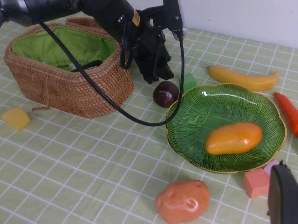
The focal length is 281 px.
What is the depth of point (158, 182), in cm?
54.2
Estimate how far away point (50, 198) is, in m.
0.523
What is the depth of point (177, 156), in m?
0.581
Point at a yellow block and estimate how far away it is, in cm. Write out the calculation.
Pixel: (16, 118)
Endpoints: (9, 110), (24, 127)
Span in the image = √((24 - 9)² + (127 - 110)²) = 23 px
True span ≈ 4.9 cm
Depth = focal length · true span / span in the image = 281 · 4.9 / 23 = 59.9 cm
